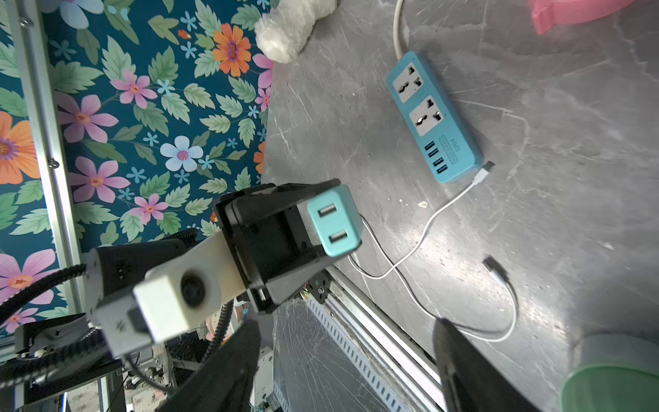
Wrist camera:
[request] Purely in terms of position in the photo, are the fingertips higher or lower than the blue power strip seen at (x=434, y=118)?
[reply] lower
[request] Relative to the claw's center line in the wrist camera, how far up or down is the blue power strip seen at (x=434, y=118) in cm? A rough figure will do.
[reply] up 5 cm
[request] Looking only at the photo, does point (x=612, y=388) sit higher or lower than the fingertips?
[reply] lower
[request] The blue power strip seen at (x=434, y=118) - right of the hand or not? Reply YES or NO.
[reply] YES
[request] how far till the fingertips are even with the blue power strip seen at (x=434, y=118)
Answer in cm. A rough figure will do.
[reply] ~23 cm
